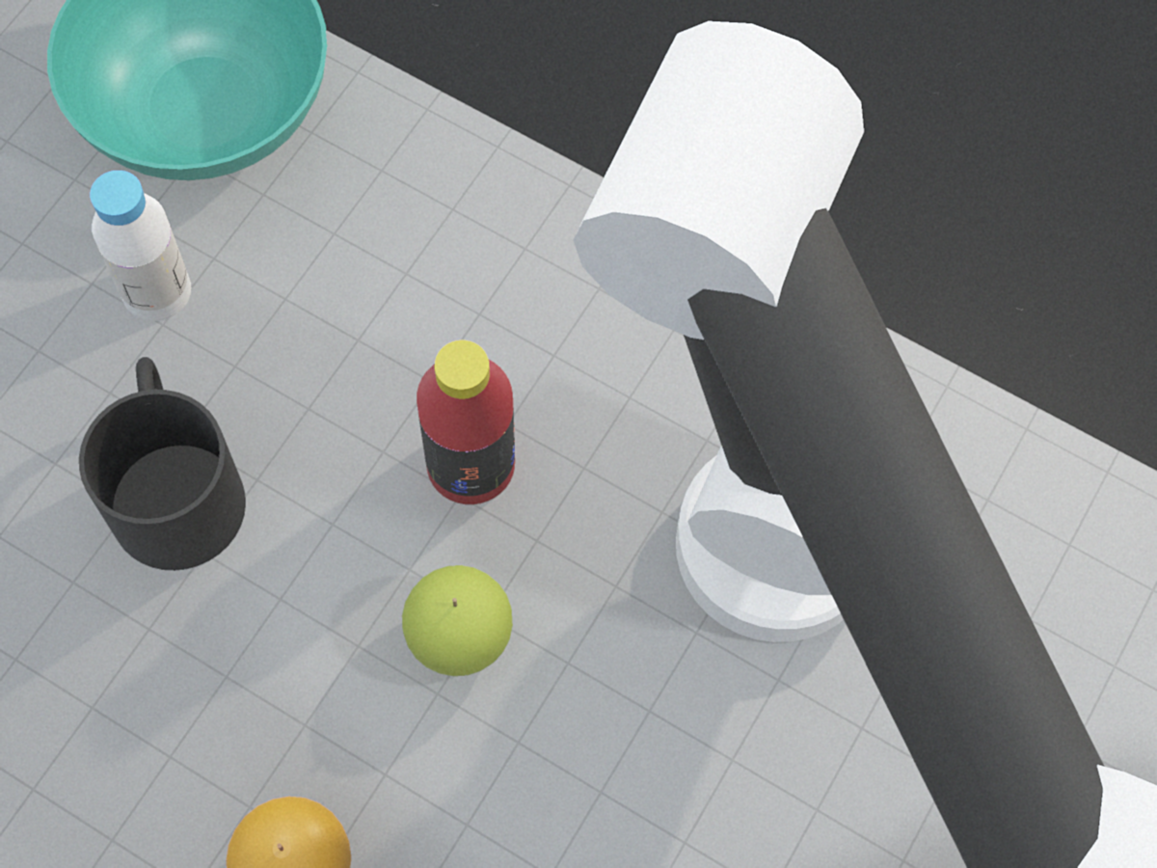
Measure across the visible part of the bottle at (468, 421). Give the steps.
Physical size ≈ 5.3 cm
Opposite edges: (419, 424), (513, 420)
Size in the image = √((513 − 419)² + (424 − 420)²) = 94 px
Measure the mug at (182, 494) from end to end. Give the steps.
Physical size ≈ 11.0 cm
Opposite edges: (96, 418), (232, 538)
Size in the image = √((232 − 96)² + (538 − 418)²) = 181 px
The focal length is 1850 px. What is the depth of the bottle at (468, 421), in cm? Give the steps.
Distance from the camera = focal length × physical size ÷ size in the image = 1850 × 5.3 ÷ 94 = 104.3 cm
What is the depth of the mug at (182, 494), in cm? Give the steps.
Distance from the camera = focal length × physical size ÷ size in the image = 1850 × 11.0 ÷ 181 = 112.4 cm
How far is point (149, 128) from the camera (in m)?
1.240
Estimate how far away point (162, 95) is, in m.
1.251
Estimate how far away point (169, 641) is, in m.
1.107
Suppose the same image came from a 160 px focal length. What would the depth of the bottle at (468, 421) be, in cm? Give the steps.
Distance from the camera = focal length × physical size ÷ size in the image = 160 × 5.3 ÷ 94 = 9.0 cm
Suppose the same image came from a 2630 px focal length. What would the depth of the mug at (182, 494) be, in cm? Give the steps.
Distance from the camera = focal length × physical size ÷ size in the image = 2630 × 11.0 ÷ 181 = 159.8 cm
